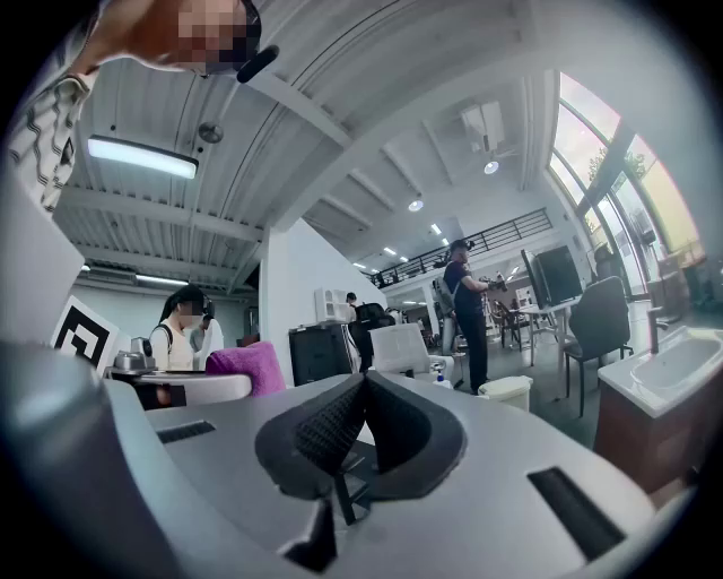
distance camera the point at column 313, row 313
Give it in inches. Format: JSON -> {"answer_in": 123.7}
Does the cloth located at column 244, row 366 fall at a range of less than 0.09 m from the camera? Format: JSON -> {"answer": false}
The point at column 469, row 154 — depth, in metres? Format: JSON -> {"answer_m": 4.003}
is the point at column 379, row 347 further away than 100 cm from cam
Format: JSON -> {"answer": true}
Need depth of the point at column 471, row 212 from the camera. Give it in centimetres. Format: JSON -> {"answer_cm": 514.1}
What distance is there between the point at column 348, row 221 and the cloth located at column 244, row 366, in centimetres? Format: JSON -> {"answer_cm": 715.7}
